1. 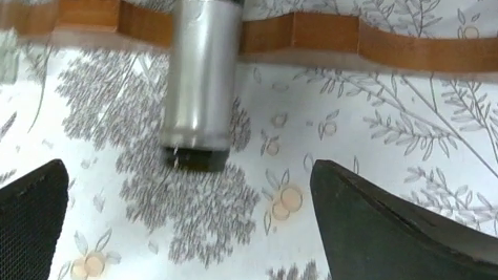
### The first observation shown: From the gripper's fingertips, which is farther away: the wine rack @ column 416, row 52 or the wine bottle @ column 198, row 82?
the wine rack

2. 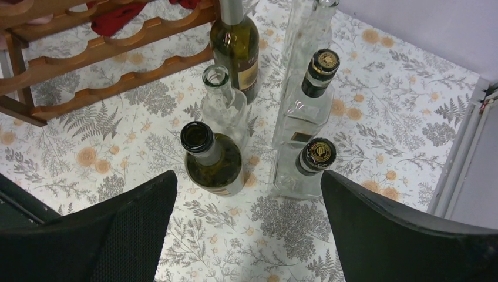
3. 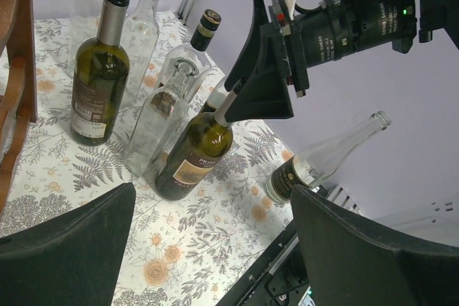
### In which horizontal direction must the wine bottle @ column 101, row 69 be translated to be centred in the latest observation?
right

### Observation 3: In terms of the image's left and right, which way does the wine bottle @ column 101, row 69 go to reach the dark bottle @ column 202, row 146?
right

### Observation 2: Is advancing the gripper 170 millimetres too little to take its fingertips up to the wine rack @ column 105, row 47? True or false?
true

